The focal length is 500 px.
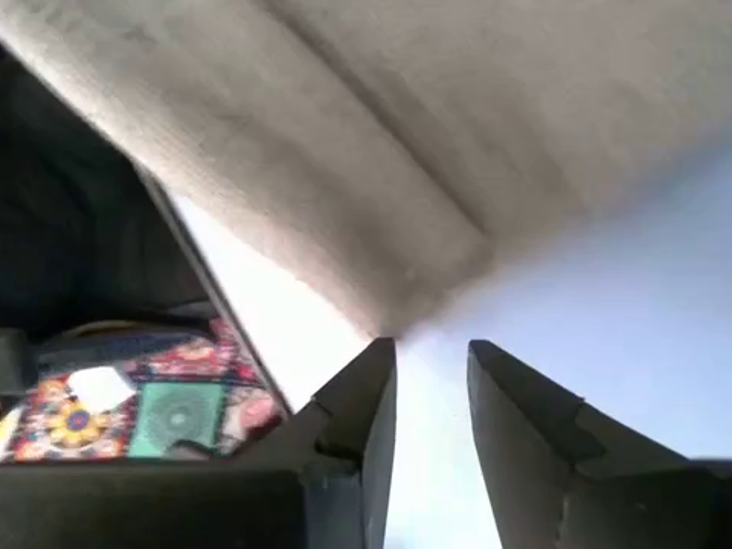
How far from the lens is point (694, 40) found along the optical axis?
83 millimetres

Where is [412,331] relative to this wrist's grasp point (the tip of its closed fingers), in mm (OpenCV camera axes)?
(1, 0, 55)

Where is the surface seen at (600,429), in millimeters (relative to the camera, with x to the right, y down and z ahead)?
(32, 21, 65)

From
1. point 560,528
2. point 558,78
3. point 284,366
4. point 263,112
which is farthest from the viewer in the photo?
point 284,366

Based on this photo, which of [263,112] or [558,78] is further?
[263,112]

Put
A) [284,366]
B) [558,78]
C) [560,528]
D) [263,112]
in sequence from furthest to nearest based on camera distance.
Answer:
1. [284,366]
2. [263,112]
3. [558,78]
4. [560,528]

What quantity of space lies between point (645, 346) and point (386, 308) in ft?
0.242

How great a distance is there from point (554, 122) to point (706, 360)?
0.203 ft

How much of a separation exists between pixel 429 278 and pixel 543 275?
0.114 feet

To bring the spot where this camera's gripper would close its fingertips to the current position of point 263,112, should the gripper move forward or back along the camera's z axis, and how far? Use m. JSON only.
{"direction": "forward", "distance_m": 0.029}

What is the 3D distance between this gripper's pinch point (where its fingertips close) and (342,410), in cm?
4.2

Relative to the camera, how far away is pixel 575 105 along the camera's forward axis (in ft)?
0.328

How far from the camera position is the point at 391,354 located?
95 mm

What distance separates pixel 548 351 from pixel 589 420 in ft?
0.221

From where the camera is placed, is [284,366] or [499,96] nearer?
[499,96]

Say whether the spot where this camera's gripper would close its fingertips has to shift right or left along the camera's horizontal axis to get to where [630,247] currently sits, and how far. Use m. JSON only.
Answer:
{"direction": "right", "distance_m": 0.044}

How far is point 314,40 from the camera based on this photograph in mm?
132

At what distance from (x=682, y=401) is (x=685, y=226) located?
1.75 inches

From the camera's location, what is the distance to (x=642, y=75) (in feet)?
0.296

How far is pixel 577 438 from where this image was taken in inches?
2.48

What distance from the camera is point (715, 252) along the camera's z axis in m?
0.095

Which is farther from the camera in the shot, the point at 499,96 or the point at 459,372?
the point at 459,372

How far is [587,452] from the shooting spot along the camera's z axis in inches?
2.35

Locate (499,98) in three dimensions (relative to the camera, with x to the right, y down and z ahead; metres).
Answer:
(0.030, -0.039, 0.109)

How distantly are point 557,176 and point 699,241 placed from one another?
3.1 centimetres

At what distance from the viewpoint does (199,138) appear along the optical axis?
138 millimetres

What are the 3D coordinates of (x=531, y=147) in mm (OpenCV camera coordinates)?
(37, -29, 110)
